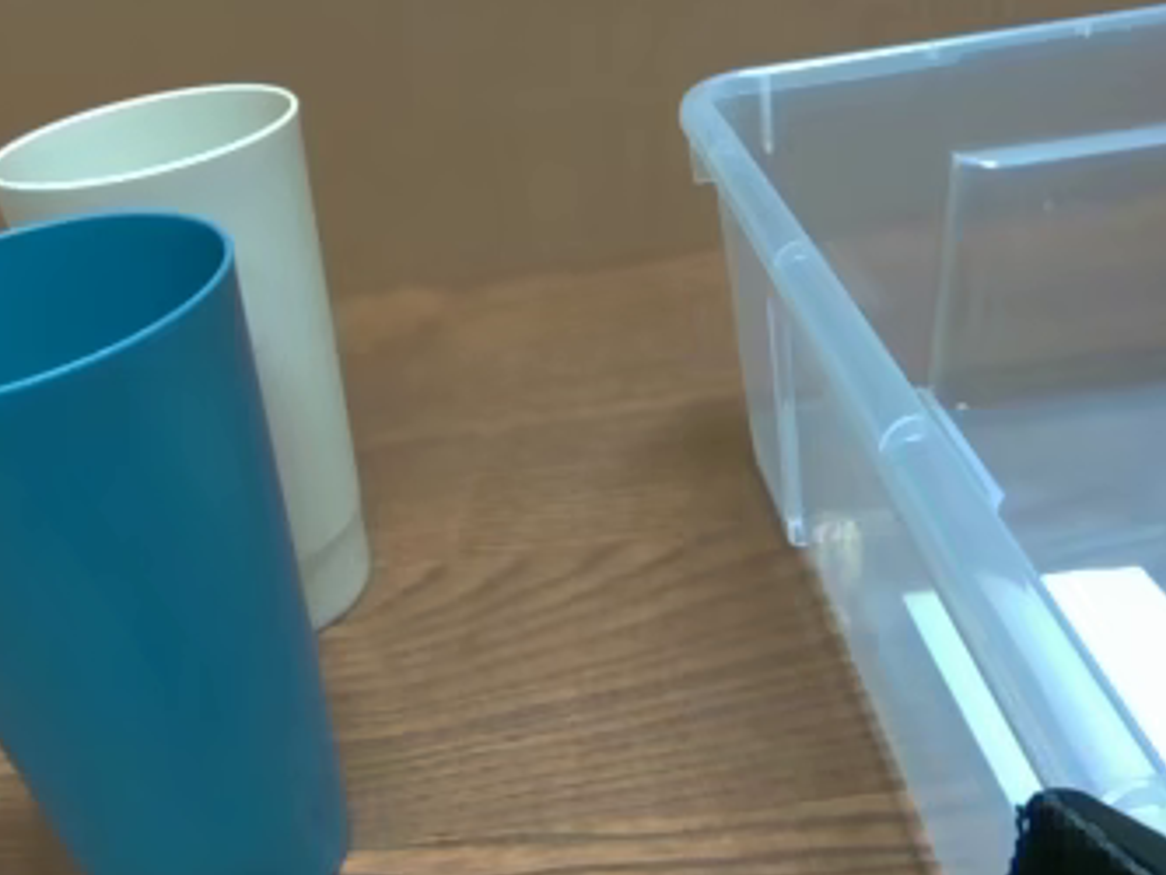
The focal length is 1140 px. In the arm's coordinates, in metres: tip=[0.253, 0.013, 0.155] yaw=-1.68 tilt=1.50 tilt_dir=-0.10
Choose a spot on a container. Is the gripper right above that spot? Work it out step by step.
Container: at (1153, 250)
Going straight down, the gripper lands: below the picture
Gap right in the picture ~ 0.232 m
Gap up in the picture ~ 0.311 m
Picture right, in the arm's axes = (cos(yaw), sin(yaw)) = (cos(-1.68), sin(-1.68)) = (-0.109, -0.994)
Picture up, in the arm's axes = (-sin(yaw), cos(yaw)) = (0.994, -0.109)
Move = gap right * picture right + gap up * picture up = 0.232 * (-0.109, -0.994) + 0.311 * (0.994, -0.109) = (0.284, -0.265) m
New position = tip + move = (0.253, 0.013) + (0.284, -0.265) = (0.537, -0.252) m
Length of the move = sqrt(0.284**2 + (-0.265)**2) = 0.388 m
Lined up (within 0.02 m)? 0.388 >= 0.02, so no
